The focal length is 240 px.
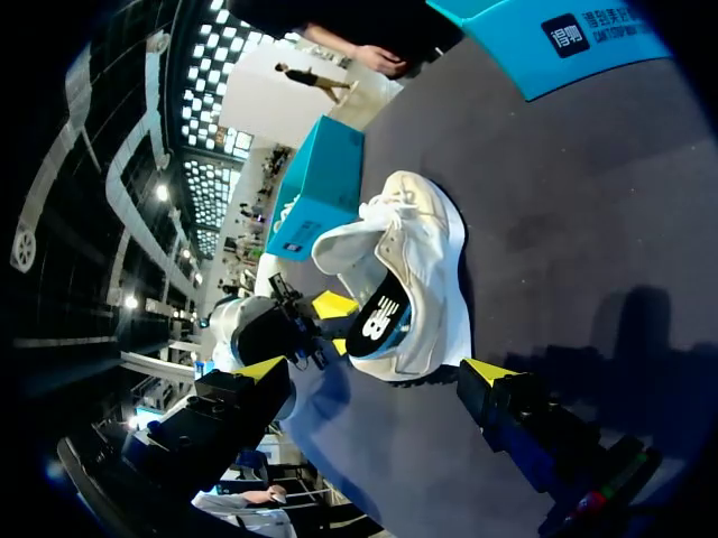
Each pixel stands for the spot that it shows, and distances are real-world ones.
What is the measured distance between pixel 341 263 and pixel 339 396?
0.326 metres

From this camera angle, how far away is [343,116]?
360.7 centimetres

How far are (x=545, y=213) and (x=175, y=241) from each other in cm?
962.5

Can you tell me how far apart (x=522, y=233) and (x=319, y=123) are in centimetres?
55.4

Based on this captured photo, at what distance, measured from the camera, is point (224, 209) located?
7.026 m

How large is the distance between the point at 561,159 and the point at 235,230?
837.3 centimetres

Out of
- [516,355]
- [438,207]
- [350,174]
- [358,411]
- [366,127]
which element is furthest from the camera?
[366,127]

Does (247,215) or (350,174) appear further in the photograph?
(247,215)

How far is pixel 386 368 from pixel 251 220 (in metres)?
7.980

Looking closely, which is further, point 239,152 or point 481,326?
point 239,152

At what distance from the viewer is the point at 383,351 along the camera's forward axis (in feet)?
0.627

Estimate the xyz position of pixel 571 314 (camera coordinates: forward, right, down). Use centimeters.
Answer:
(15.2, 17.4, 3.4)

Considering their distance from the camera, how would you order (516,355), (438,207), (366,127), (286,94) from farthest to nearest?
(286,94) > (366,127) > (438,207) > (516,355)

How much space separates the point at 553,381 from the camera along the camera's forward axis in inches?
5.94

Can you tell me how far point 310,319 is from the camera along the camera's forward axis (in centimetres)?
24.9

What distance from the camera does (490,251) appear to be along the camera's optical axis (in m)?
0.239

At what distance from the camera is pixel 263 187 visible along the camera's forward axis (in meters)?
6.845

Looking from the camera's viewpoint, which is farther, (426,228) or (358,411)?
(358,411)

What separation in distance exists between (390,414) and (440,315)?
19.8cm

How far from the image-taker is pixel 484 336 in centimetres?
22.6

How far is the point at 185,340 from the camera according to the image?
19.226 feet

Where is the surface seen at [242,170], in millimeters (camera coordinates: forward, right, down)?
(6470, -4426, -3525)

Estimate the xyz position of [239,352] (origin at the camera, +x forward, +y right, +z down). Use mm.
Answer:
(225, -153, 87)
